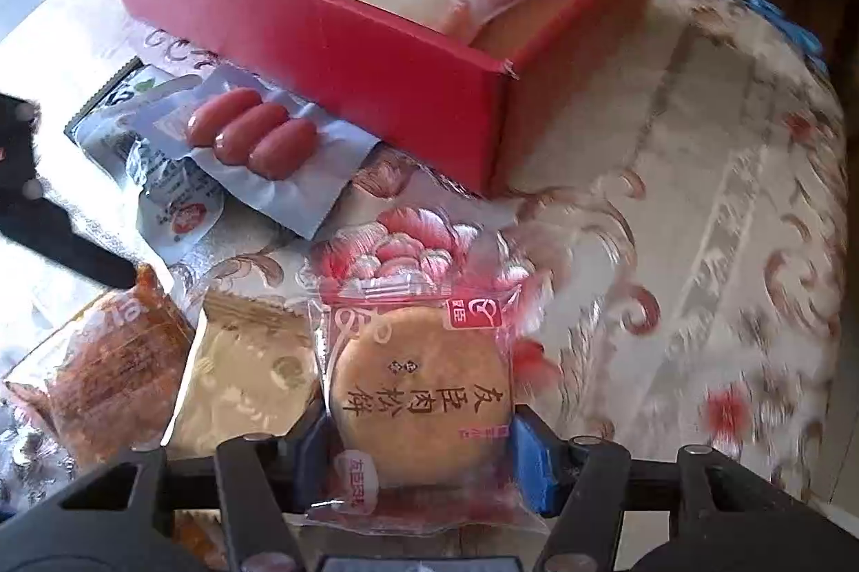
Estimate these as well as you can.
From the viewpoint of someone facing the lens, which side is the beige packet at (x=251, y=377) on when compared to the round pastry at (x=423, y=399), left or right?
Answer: right
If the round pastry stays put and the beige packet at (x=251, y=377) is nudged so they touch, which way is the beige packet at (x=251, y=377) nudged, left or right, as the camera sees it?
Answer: right
